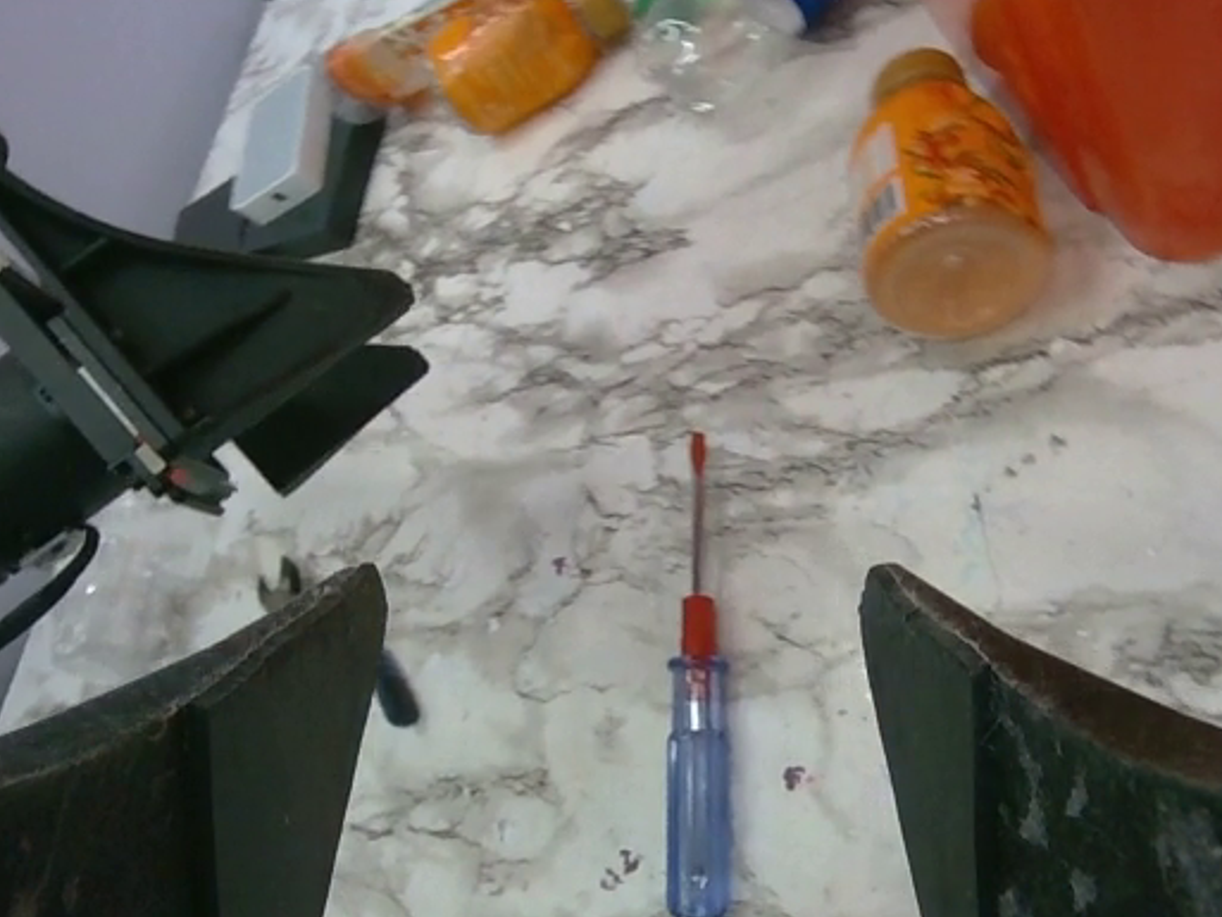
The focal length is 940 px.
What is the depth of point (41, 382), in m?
0.27
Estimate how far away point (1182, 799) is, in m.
0.06
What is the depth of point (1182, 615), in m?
0.29
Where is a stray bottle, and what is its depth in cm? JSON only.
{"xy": [942, 172], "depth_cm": 31.5}
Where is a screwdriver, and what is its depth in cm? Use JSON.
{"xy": [699, 734], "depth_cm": 35.4}
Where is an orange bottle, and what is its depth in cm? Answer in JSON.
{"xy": [513, 55], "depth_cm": 52.7}
